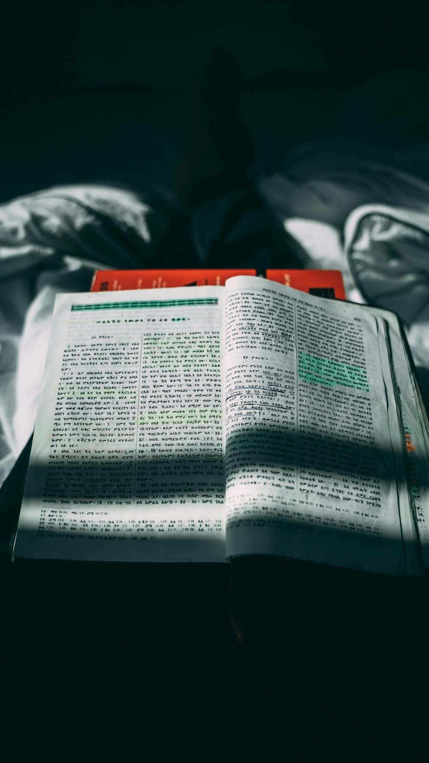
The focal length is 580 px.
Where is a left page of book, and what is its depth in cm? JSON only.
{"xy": [130, 430], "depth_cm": 39.2}
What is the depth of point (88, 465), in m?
0.381
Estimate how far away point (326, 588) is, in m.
0.345
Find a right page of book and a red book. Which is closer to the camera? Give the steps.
Right page of book: at (312, 432), depth: about 37.9 cm
Red book: at (219, 279), depth: about 52.9 cm
Compare the depths: 37.9 < 52.9
Closer to the camera: right page of book
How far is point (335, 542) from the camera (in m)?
0.344
